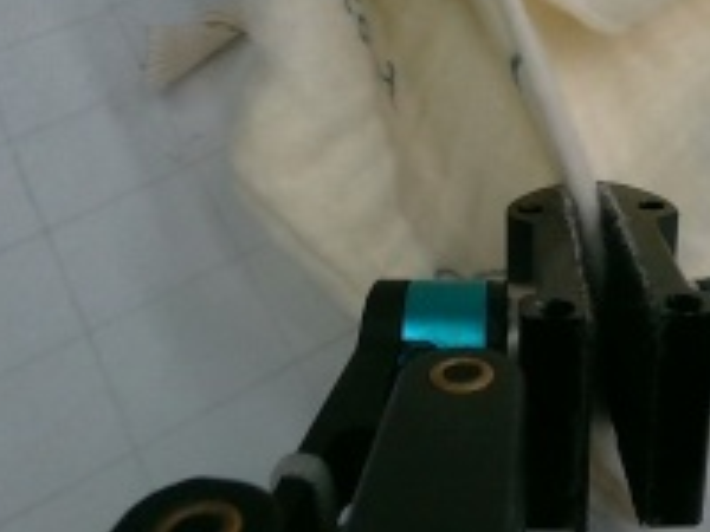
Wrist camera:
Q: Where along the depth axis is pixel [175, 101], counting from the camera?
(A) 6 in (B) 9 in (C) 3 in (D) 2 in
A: A
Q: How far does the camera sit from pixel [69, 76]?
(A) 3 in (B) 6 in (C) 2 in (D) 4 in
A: B
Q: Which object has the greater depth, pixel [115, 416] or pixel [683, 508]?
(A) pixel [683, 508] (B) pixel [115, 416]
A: B
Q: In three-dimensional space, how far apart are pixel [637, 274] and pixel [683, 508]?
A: 1 in
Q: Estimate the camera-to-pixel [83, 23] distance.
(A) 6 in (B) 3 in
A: A
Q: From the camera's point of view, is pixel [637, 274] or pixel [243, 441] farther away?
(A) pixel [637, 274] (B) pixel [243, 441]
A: B
